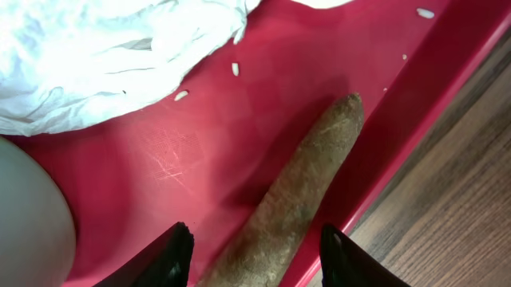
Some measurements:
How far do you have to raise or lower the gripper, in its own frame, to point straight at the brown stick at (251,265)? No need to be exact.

0.01 m down.

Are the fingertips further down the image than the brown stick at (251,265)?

No.

